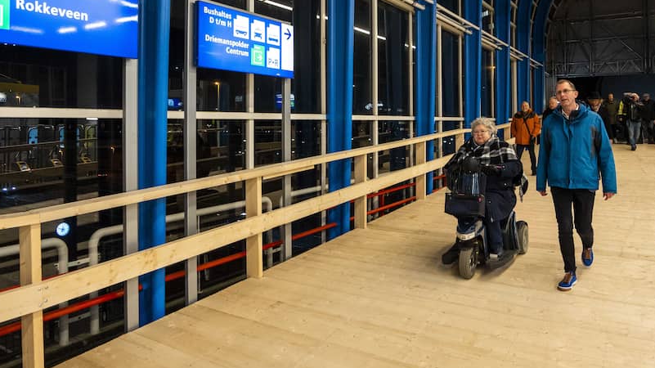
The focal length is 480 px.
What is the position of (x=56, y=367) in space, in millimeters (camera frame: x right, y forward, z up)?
(-1562, 2903, -1050)

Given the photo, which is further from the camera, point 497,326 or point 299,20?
point 299,20

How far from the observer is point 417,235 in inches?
221

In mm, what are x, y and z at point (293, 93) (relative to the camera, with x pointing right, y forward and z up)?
(-437, 6204, 1200)

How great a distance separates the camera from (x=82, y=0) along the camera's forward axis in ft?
10.4

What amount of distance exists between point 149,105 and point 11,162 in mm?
2876

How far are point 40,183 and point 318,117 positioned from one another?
10.9 ft

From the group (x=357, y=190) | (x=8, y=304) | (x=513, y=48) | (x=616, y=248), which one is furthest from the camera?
(x=513, y=48)

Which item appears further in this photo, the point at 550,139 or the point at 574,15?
the point at 574,15

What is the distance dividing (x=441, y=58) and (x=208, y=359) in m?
9.19

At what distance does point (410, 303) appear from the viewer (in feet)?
12.1

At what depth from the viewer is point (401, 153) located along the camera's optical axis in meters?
9.47

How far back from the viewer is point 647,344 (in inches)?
114

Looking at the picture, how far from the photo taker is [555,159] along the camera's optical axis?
12.7 feet

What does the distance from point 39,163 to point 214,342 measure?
11.1 feet

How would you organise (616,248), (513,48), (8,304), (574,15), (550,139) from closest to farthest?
(8,304) < (550,139) < (616,248) < (513,48) < (574,15)

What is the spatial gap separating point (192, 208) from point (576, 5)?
2488cm

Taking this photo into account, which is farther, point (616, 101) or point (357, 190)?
point (616, 101)

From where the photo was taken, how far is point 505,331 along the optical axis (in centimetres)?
315

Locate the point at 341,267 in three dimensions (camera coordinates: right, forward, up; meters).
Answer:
(0.14, 4.61, -0.78)

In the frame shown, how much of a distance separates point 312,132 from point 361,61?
88.9 inches

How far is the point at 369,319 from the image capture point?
3.44 m

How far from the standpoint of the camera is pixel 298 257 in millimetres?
4895
